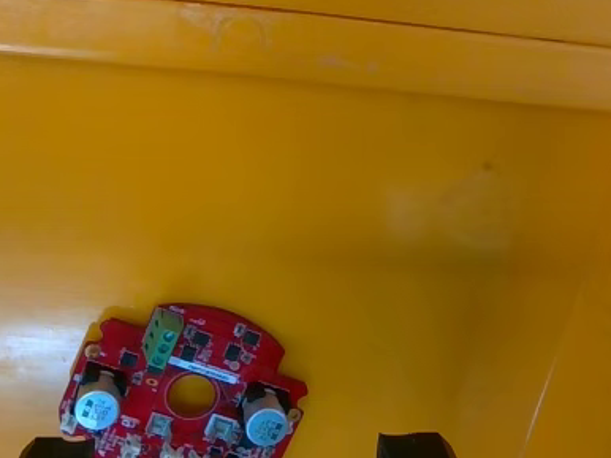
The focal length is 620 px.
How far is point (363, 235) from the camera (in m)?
0.231
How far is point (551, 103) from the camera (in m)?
0.148
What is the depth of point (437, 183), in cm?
22.5
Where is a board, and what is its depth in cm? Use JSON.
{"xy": [184, 406], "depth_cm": 24.6}
